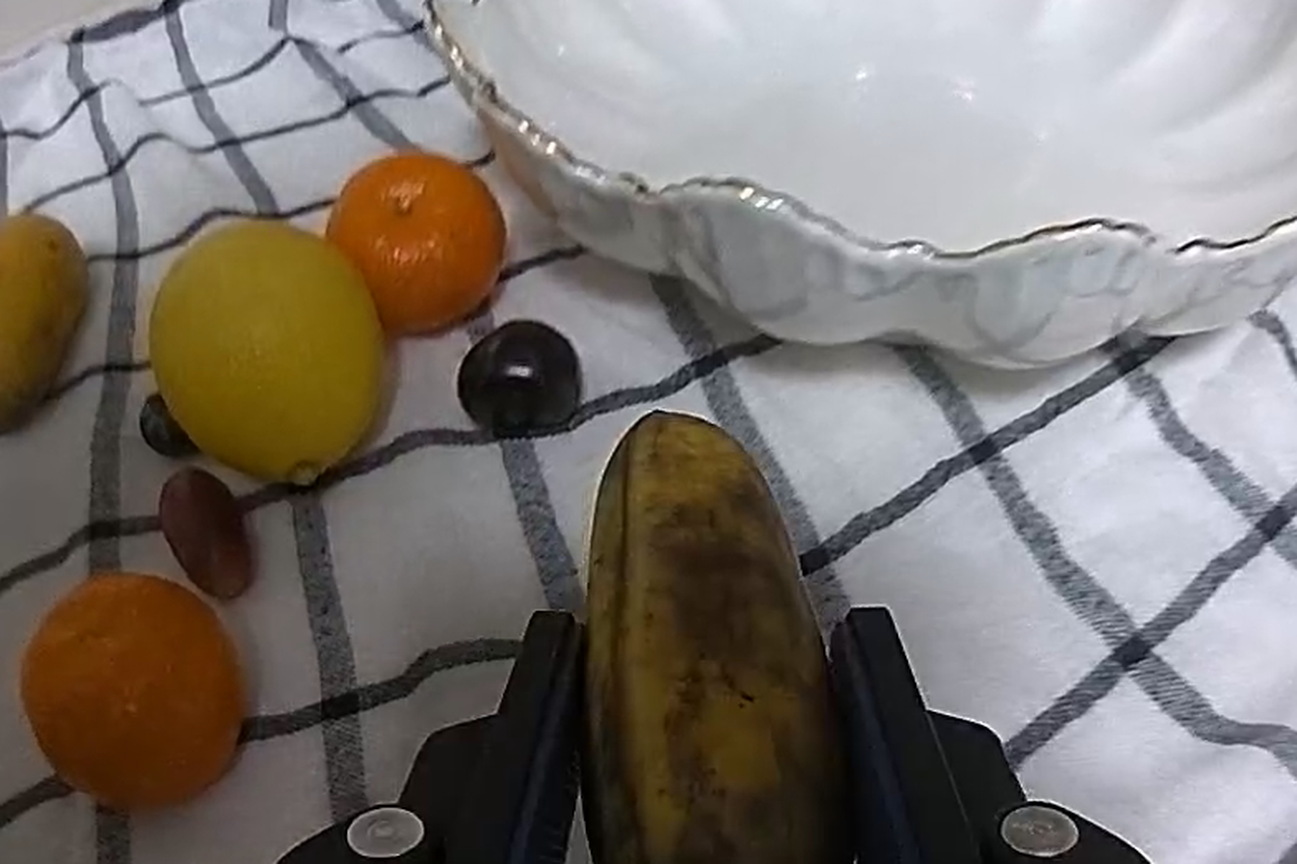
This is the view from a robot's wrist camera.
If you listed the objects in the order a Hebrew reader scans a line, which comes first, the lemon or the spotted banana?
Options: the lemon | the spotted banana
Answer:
the spotted banana
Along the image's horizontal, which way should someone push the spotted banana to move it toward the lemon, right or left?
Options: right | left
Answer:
left
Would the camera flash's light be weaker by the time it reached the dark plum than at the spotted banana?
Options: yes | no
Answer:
yes
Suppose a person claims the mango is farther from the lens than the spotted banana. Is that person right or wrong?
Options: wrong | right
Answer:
right
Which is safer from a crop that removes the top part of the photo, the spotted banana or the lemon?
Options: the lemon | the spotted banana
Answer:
the spotted banana
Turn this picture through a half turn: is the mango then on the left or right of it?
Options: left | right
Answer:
right
